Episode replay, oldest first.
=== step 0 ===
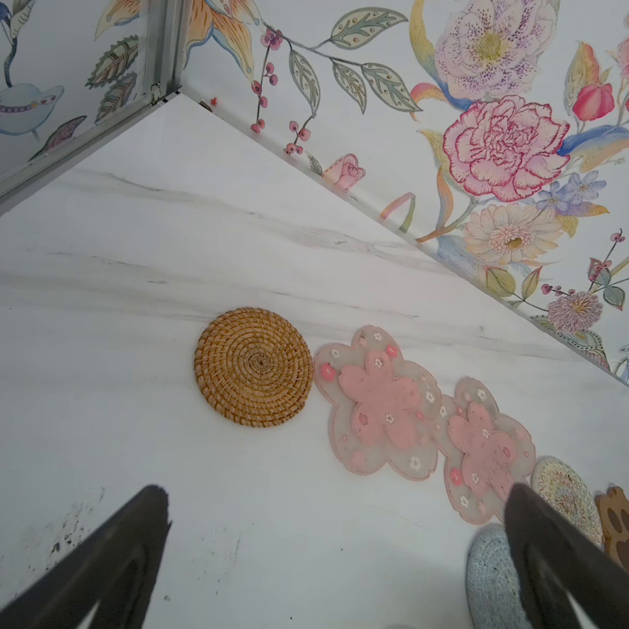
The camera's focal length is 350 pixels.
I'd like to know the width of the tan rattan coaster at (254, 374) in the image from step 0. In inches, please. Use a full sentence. The width of the tan rattan coaster at (254, 374) in the image from step 0 is 4.1 inches.
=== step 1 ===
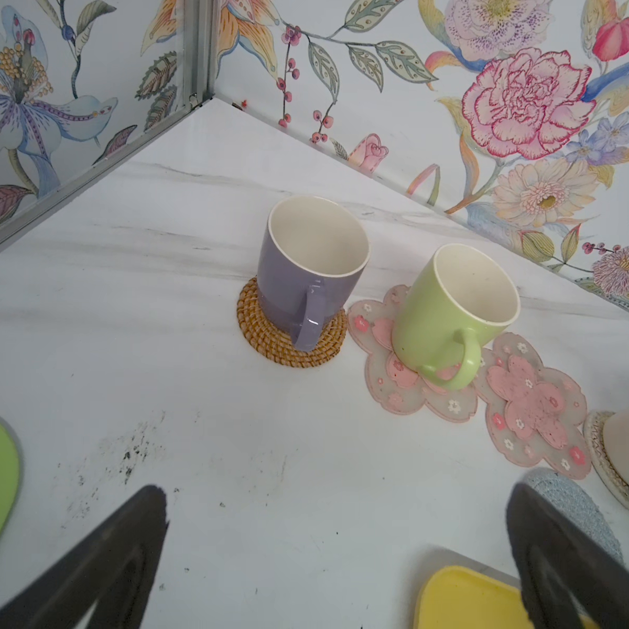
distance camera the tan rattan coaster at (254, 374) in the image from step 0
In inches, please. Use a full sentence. In camera coordinates, the tan rattan coaster at (254, 374) in the image from step 0 has a depth of 12.3 inches.
